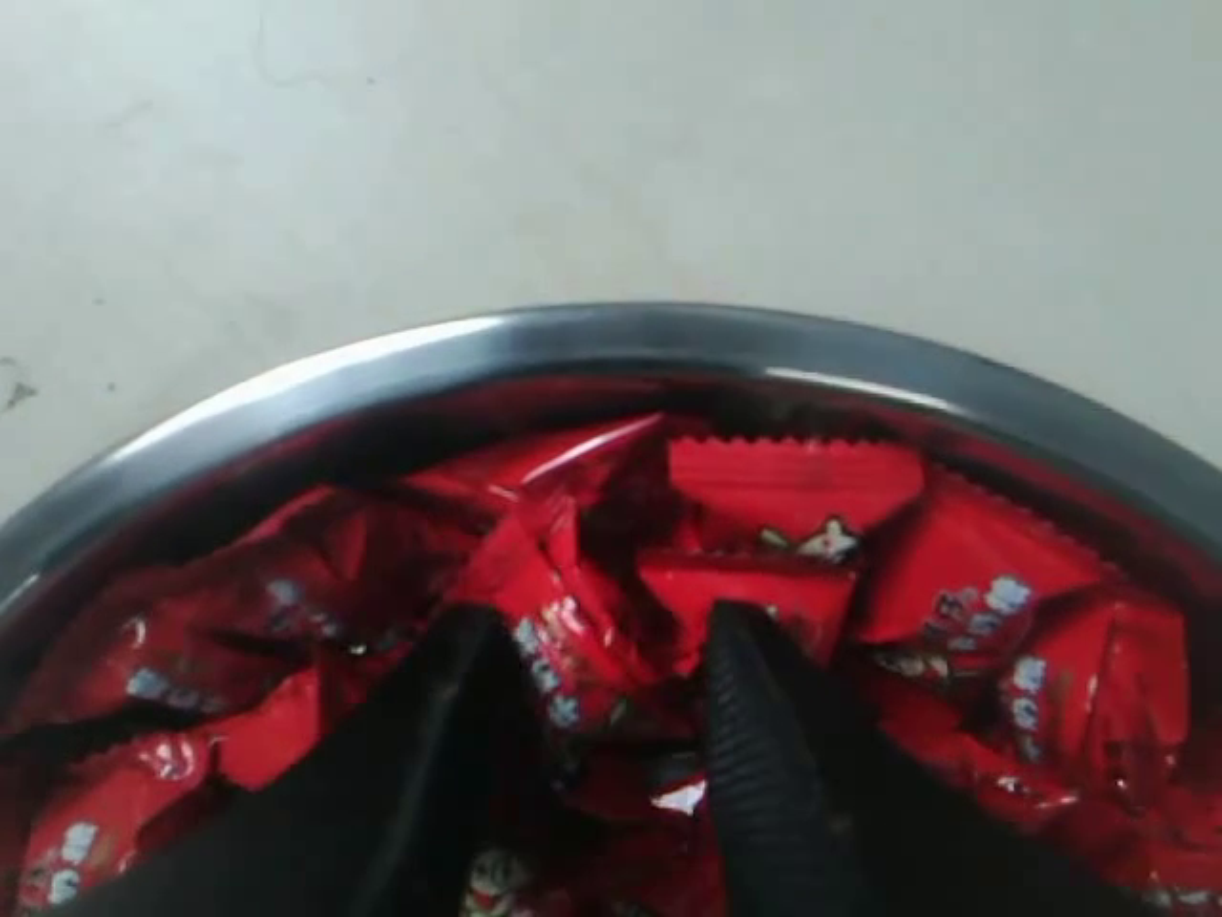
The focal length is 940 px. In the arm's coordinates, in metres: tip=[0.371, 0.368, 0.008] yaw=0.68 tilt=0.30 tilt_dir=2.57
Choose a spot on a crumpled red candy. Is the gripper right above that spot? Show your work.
Crumpled red candy: at (575, 619)
Spot straight below the gripper: (603, 667)
Offset right in the picture ≈ -0.002 m
Offset up in the picture ≈ 0.010 m
Picture right, in the arm's axes = (cos(yaw), sin(yaw)) = (cos(0.68), sin(0.68)) = (0.778, 0.629)
Picture up, in the arm's axes = (-sin(yaw), cos(yaw)) = (-0.629, 0.778)
Move = offset right · picture right + offset up · picture up = -0.002 · (0.778, 0.629) + 0.010 · (-0.629, 0.778) = (-0.008, 0.007) m
Goal = tip + move = (0.371, 0.368) + (-0.008, 0.007) = (0.363, 0.375) m
Length of the move = √((-0.008)² + 0.007²) = 0.011 m
Lined up (within 0.02 m)? 0.011 < 0.02, so yes
